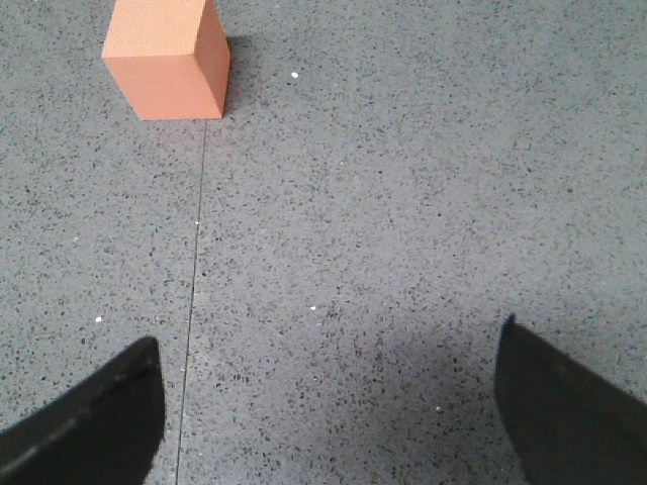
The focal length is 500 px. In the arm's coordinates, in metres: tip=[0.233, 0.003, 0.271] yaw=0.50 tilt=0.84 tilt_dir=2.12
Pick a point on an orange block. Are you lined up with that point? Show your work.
Orange block: at (167, 59)
Spot straight below the gripper: (349, 435)
Gap right in the image ≈ -0.102 m
Gap up in the image ≈ 0.210 m
Image right, in the arm's axes = (cos(yaw), sin(yaw)) = (cos(0.50), sin(0.50)) = (0.878, 0.479)
Image up, in the arm's axes = (-sin(yaw), cos(yaw)) = (-0.479, 0.878)
Move = gap right × image right + gap up × image up = -0.102 × (0.878, 0.479) + 0.210 × (-0.479, 0.878) = (-0.190, 0.136) m
Goal = tip + move = (0.233, 0.003) + (-0.190, 0.136) = (0.043, 0.139) m
Distance to move = √((-0.190)² + 0.136²) = 0.234 m
Lined up (within 0.02 m)? 0.234 ≥ 0.02, so no
